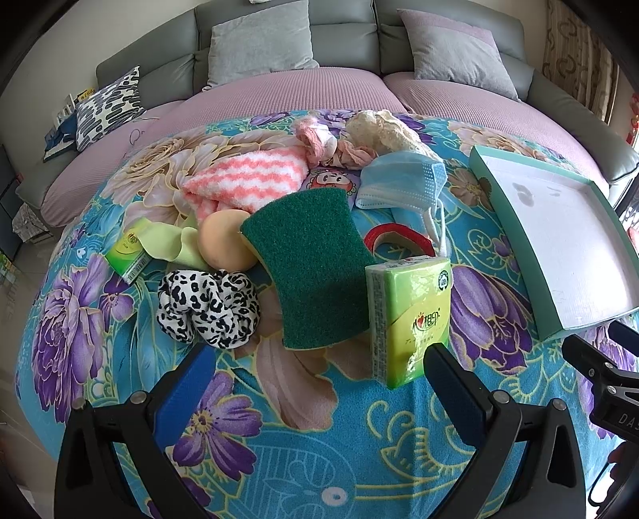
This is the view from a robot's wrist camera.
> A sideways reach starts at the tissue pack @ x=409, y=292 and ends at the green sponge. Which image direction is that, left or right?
Left.
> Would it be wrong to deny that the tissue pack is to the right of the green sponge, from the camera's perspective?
Yes.
